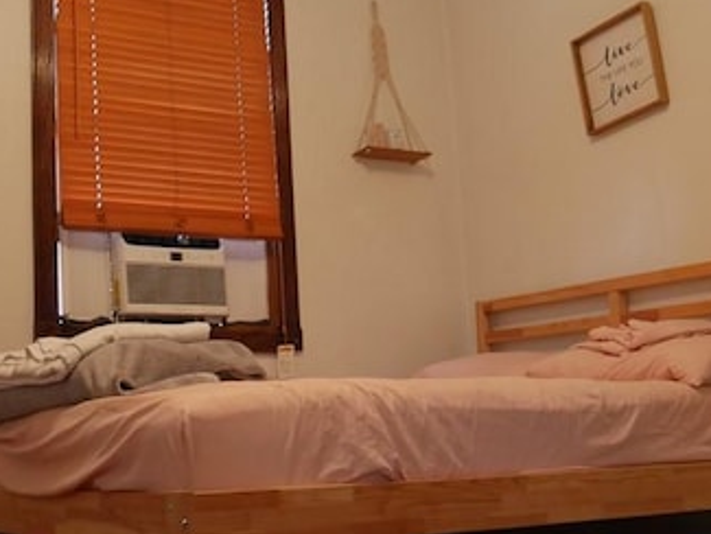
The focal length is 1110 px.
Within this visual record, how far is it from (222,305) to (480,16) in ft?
5.34

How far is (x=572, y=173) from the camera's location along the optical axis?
400 centimetres

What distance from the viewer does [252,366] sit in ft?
9.52

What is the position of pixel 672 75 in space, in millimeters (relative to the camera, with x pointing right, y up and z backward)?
(1041, 629, -3641)

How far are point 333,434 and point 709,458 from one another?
3.97ft

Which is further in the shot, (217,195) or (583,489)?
(217,195)

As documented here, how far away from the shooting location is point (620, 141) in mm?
3818

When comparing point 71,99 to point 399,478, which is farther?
point 71,99

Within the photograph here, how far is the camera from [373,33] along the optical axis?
4415mm

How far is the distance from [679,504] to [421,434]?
2.79 feet

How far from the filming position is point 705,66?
3.53m

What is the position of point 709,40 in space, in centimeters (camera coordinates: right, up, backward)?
(112, 72, -352)

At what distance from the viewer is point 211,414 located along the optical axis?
7.03 feet

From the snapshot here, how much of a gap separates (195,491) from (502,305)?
7.36 ft

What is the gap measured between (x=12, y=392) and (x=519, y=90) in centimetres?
238

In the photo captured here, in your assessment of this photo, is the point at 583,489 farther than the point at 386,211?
No

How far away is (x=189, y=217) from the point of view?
3802 mm

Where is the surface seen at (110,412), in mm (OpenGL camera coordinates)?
(-517, -307, -2327)

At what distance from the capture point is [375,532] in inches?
90.3

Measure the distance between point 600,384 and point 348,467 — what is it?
88 cm

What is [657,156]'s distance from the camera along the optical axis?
3.68 metres
